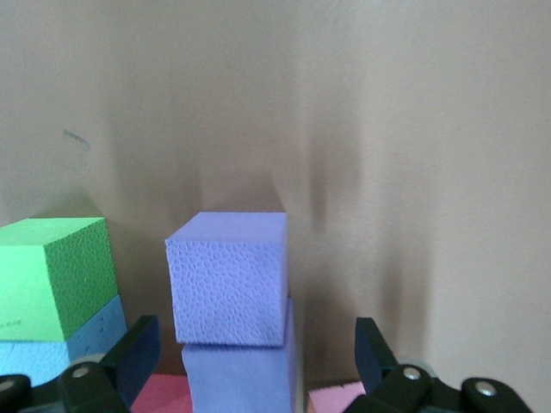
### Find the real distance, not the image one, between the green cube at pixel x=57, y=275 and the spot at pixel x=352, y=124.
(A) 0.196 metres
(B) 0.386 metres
A

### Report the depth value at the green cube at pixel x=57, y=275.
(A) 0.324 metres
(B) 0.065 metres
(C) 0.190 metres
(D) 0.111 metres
C

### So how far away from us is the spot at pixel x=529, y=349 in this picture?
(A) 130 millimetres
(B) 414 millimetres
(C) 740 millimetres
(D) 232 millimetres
D

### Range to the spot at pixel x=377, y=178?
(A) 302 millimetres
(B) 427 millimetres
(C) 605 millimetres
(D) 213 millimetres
D

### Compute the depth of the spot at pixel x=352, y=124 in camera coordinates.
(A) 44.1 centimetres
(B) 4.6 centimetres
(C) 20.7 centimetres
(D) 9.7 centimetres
C

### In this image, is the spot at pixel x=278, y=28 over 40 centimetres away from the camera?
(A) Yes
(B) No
B

